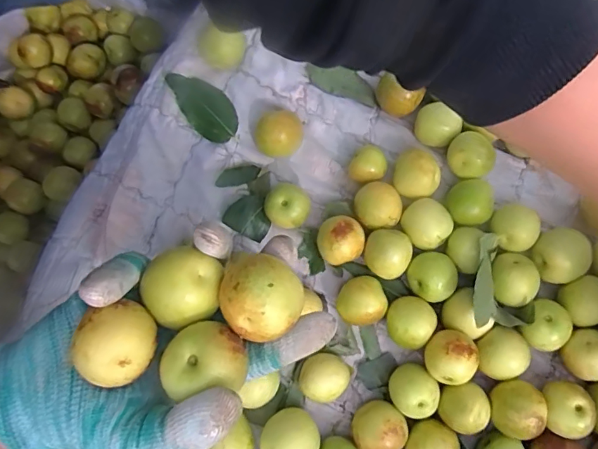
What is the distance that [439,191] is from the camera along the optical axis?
37.0cm

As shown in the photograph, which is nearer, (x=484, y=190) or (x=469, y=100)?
(x=469, y=100)

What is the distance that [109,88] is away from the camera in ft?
1.872

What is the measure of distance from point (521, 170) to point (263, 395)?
0.261 meters

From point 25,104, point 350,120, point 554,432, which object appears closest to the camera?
point 554,432

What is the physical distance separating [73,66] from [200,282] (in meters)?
0.453

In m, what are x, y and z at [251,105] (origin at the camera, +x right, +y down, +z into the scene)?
(-0.038, -0.096, 0.388)

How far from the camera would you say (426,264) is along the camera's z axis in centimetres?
33.9

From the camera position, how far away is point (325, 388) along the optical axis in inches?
13.07

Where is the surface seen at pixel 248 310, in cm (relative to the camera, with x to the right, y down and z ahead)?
(-2.2, 3.8, 22.0)

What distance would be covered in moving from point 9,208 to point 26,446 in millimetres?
390

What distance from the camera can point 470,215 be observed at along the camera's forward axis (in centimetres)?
34.7

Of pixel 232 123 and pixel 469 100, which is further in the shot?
pixel 232 123

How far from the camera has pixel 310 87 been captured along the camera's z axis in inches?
15.51

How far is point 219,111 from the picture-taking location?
1.269 feet

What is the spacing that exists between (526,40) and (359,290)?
0.650 feet

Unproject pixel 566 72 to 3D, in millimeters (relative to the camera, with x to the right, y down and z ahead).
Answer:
(109, -62, 186)

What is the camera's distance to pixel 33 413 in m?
0.234

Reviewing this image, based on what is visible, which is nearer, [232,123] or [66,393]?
[66,393]

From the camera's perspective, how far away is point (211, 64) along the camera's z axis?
396 mm

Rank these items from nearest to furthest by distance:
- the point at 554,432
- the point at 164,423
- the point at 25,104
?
the point at 164,423 → the point at 554,432 → the point at 25,104

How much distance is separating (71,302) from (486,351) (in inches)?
10.14

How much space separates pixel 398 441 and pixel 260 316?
17.0 cm
